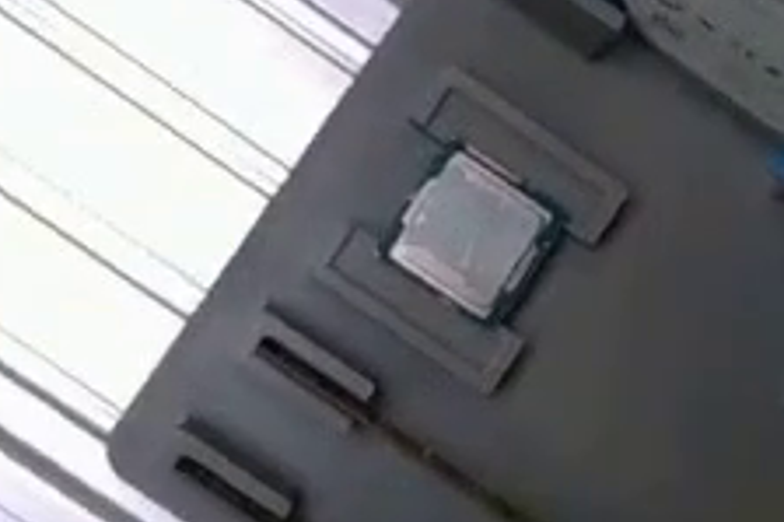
the processor chip seen at (477, 236) width estimate - 35 millimeters.
depth at the grey parts holder seen at (561, 499) - 365 millimeters.
distance from camera to the processor chip seen at (477, 236) - 350 millimeters.
